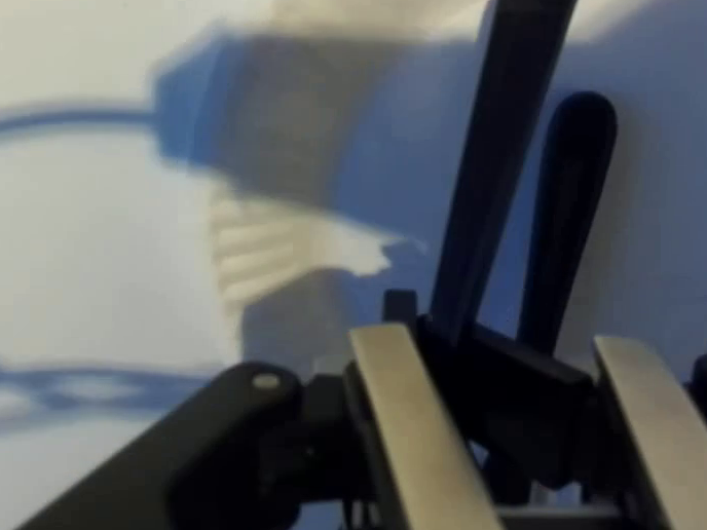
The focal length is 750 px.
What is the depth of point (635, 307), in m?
0.235
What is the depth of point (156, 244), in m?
0.229
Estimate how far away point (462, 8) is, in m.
0.202
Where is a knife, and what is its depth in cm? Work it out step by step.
Position in the image: (574, 181)
Edges: (534, 215), (590, 228)
Size in the image = √((590 − 534)² + (228 − 215)²) = 57 px
Physical size ≈ 1.6 cm
Depth = focal length × physical size ÷ size in the image = 750 × 1.6 ÷ 57 = 21.1 cm
